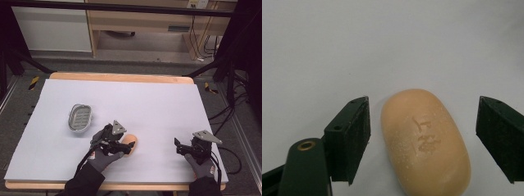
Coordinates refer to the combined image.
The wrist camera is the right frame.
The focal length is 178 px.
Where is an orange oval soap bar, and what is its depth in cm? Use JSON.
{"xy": [425, 142], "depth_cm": 13.1}
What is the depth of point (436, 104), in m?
0.15
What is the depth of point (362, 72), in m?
0.19
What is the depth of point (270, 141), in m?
0.15
